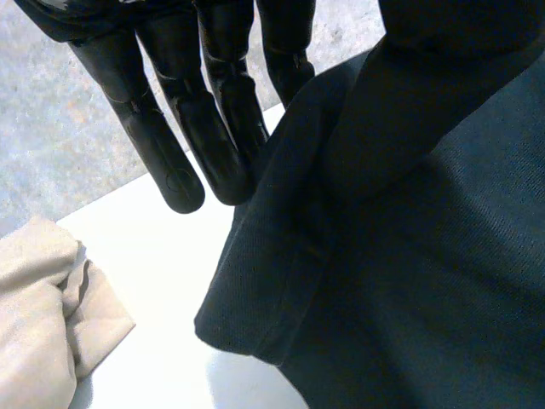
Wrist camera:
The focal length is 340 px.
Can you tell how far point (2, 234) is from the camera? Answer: 59.8 cm
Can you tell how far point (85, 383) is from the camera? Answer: 22.7 cm
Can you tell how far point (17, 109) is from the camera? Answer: 54.4 cm
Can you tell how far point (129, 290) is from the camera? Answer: 30.7 cm
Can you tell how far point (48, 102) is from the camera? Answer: 55.6 cm
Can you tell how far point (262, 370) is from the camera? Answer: 18.8 cm
